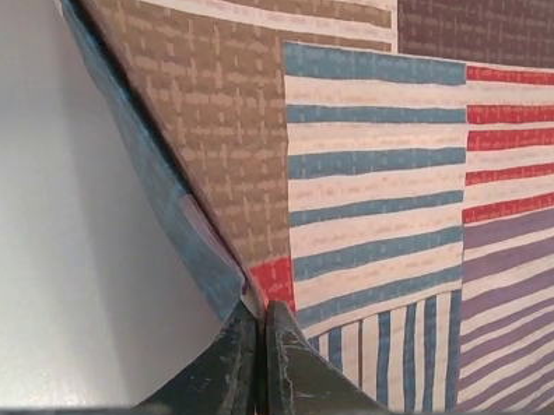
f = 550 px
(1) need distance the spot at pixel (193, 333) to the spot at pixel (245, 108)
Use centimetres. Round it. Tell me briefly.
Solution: It's about 10 cm.
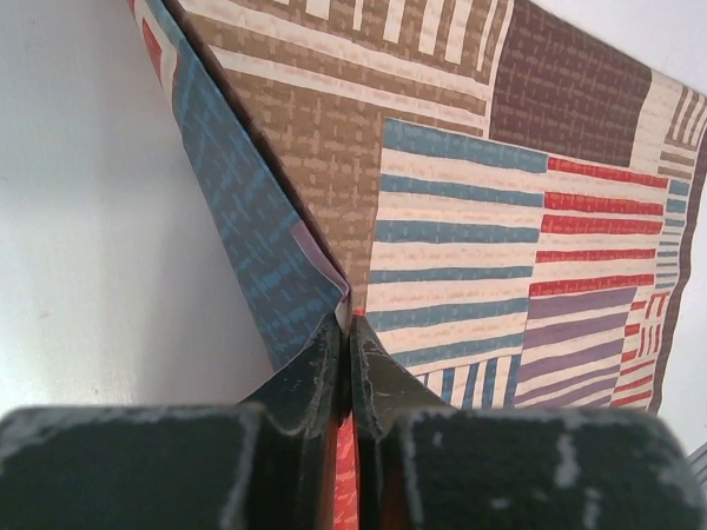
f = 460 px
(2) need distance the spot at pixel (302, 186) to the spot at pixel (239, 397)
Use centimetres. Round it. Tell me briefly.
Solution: It's about 11 cm.
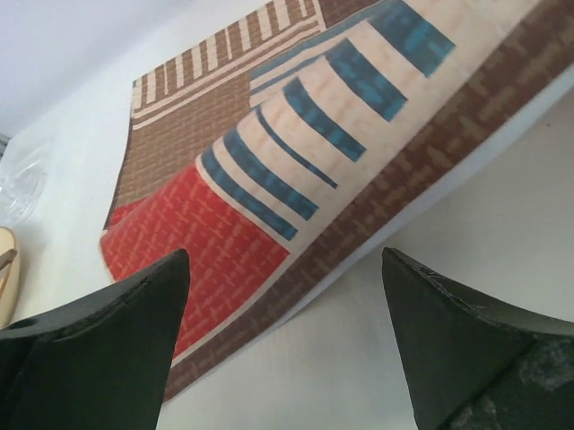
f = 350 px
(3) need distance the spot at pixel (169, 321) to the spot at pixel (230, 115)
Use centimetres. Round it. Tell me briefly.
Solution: It's about 25 cm.
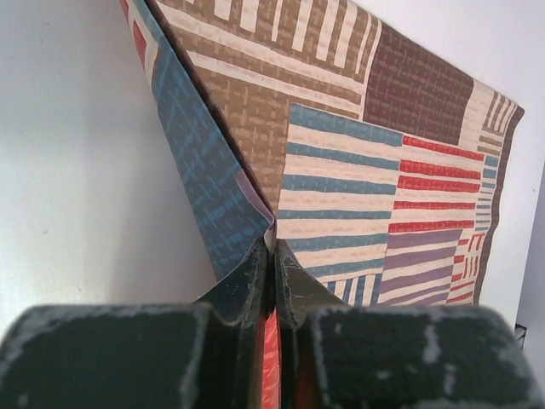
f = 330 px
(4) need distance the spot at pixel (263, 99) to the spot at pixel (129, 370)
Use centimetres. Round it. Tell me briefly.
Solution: It's about 22 cm.
